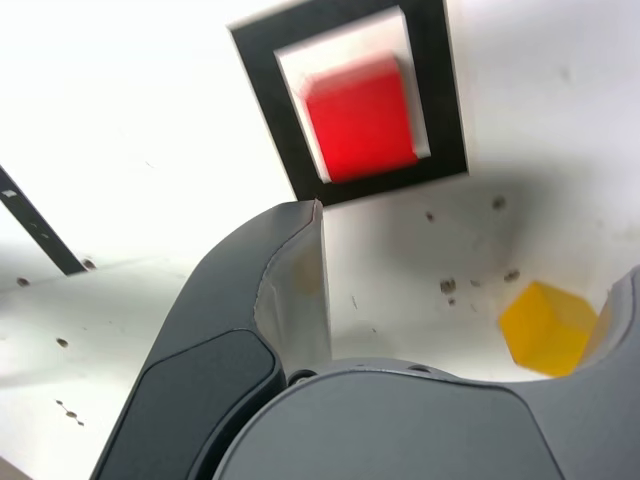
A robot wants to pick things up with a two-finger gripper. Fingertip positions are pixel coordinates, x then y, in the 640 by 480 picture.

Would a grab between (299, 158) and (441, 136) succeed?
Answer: Yes

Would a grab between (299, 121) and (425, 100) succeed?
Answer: Yes

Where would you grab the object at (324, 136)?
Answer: [[300, 128], [428, 92]]

